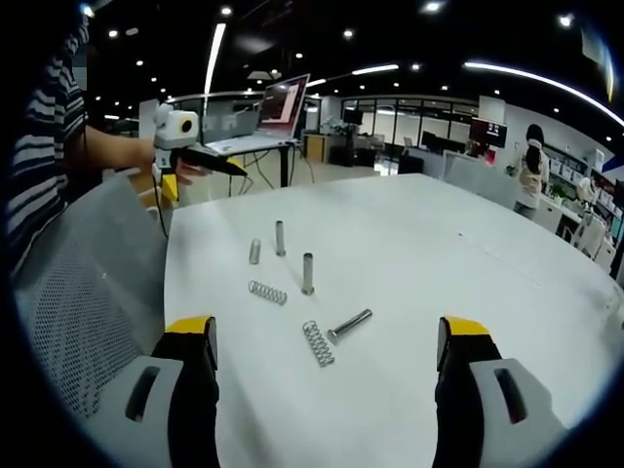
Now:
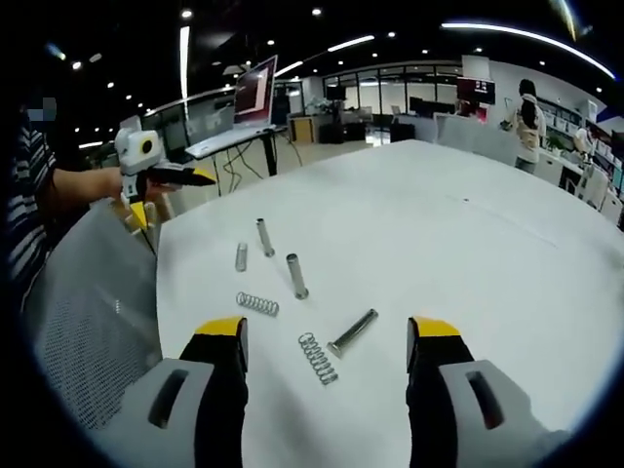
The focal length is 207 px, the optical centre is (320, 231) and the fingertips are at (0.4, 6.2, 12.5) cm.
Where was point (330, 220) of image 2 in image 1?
[338, 234]
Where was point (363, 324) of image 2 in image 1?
[359, 319]
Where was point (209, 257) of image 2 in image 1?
[222, 247]
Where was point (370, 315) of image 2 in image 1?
[366, 313]
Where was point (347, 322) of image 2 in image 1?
[345, 317]
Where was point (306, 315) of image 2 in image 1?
[310, 308]
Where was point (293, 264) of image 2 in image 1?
[309, 262]
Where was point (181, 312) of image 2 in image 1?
[192, 290]
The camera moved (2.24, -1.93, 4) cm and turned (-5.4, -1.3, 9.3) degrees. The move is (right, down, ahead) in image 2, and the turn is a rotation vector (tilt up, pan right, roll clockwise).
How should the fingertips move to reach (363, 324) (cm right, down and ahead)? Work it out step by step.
In image 1: (359, 319)
Lens distortion: small
Corrected for the turn = (359, 319) rotated by (5.4, 1.3, -9.3) degrees = (374, 290)
Disparity in y = 290 - 324 = -34 px
Pixels from centre = 290 - 231 = 59 px
Depth = (focal length · move down - pixels from centre · move ahead) / disparity = (207 · (-1.93) - 59 · 4) / (-34) = (-399.51 - 236) / (-34) = -635.51 / (-34) = 18.7 cm
Right of the camera ≈ 4.3 cm
Down from the camera ≈ 9.1 cm
Offset = (right, down, depth) - fingertips = (4.3, 9.1, 18.7) - (0.4, 6.2, 12.5) = (3.9, 2.9, 6.2) cm
Between the fingers? no
